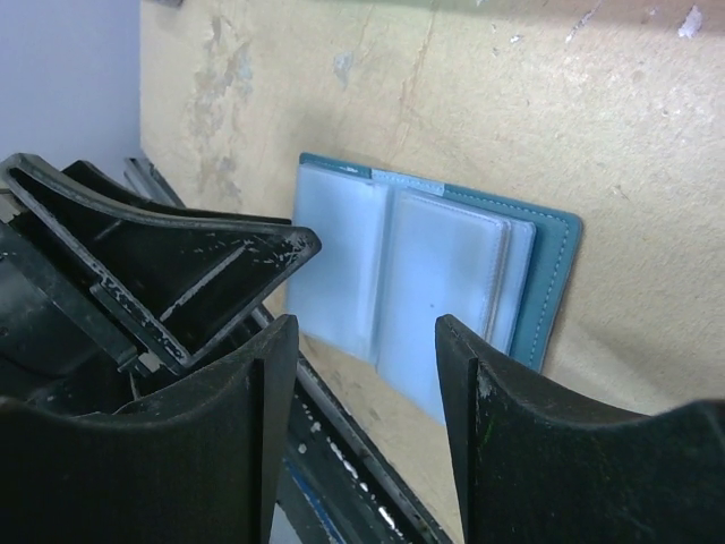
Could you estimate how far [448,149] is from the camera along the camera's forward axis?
0.18m

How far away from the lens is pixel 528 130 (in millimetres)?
156

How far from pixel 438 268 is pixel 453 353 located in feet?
0.22

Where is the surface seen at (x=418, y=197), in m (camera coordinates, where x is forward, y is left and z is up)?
(0.185, -0.020, 0.033)

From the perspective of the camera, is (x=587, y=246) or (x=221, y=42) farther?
(x=221, y=42)

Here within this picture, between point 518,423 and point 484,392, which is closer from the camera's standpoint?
point 518,423

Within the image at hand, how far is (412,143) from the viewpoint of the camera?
0.648 ft

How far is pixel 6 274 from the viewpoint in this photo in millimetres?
173

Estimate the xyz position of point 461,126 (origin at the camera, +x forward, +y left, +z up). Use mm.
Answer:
(177, -37, 60)

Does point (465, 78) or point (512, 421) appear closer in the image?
point (512, 421)

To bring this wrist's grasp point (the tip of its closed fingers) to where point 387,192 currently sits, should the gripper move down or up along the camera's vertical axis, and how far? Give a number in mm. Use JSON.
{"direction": "up", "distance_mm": 54}

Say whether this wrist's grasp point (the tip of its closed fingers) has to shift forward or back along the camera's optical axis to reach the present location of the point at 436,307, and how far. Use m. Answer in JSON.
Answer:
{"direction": "forward", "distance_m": 0.037}

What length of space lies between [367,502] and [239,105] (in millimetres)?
277

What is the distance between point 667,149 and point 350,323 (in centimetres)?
15.8

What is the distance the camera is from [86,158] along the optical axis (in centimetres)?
49.7

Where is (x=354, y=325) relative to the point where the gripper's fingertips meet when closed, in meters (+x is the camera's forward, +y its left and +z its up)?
(0.084, 0.007, -0.009)

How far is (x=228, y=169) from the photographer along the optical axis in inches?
13.52

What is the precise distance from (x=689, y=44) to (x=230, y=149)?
0.29 meters

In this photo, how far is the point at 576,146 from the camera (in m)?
0.14

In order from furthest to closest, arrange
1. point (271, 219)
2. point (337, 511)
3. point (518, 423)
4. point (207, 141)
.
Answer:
point (207, 141) → point (337, 511) → point (271, 219) → point (518, 423)

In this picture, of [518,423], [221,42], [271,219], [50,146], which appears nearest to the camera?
[518,423]

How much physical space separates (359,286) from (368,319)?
0.057 ft

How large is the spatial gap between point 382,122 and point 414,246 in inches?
2.50

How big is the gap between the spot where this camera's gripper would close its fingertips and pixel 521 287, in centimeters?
5.6

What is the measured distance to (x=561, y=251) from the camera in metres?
0.15

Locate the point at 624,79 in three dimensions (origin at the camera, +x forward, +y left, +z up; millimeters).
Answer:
(131, -76, 59)

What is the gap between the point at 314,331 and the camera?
253 mm
